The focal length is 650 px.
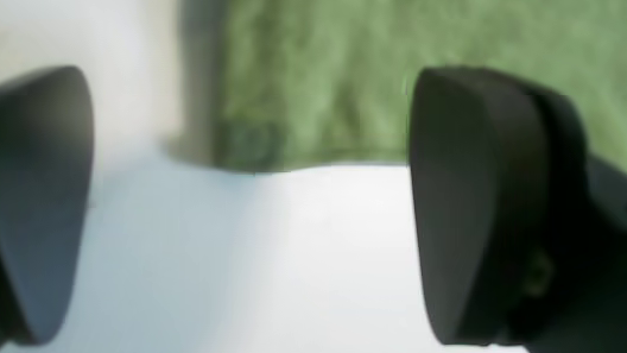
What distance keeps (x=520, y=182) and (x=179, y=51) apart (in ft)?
0.250

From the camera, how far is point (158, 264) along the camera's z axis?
12.3 cm

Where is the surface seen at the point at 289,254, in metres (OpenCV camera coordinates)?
(-0.006, 0.016, 0.137)

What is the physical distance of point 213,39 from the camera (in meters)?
0.132

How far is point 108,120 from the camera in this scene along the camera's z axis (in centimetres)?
12.0

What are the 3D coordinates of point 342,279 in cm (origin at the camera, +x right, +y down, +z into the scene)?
(0.6, 2.2, 14.3)

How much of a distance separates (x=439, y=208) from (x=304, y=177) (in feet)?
0.165

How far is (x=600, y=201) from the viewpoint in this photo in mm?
77

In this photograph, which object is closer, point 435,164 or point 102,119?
point 435,164

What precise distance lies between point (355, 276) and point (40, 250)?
0.249 ft

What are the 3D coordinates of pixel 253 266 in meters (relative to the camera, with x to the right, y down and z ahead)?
(-0.013, 0.018, 0.133)

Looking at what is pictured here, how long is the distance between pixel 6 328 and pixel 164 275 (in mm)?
41

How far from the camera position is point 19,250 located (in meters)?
0.080

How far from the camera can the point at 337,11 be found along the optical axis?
139mm

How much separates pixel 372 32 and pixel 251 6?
31 mm

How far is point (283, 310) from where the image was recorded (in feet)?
0.445

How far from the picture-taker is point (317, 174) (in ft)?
0.465

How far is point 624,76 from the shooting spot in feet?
0.621

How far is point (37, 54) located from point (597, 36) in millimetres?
148
